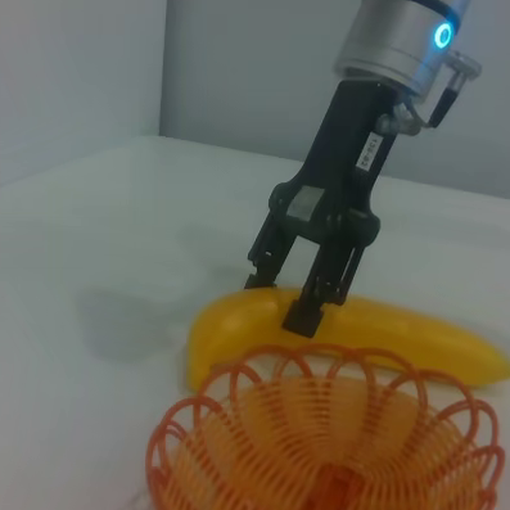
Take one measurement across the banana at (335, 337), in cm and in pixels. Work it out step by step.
Real span ≈ 17.5 cm
Edge pixels: (187, 340), (478, 335)
Span in pixels = √((478 − 187)² + (340 − 335)²) = 291 px
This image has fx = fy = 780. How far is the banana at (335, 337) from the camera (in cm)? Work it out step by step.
Distance from the camera = focal length × real span ÷ span in pixels = 780 × 17.5 ÷ 291 = 46.9 cm
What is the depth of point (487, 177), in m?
0.931
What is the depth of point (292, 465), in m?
0.354
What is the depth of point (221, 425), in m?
0.350
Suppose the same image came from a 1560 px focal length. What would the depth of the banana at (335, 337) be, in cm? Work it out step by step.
Distance from the camera = focal length × real span ÷ span in pixels = 1560 × 17.5 ÷ 291 = 93.8 cm
